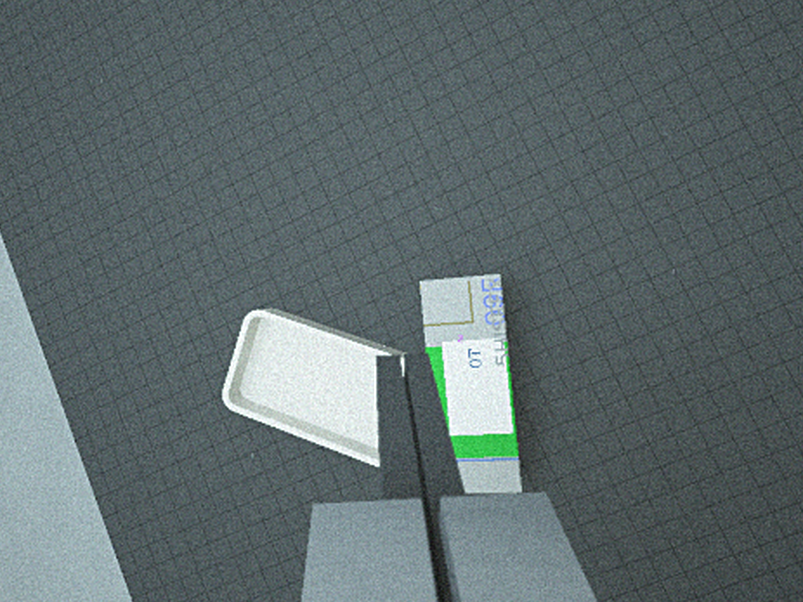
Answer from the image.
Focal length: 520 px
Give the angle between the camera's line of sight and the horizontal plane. 80°
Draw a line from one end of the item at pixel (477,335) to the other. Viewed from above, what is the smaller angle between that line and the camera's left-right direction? 85°
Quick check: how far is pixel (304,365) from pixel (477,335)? 10.9 centimeters
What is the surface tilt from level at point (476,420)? 0°
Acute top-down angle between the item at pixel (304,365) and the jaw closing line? 19°
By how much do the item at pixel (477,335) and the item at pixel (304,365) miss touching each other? 0.4 centimeters
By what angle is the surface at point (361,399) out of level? 0°
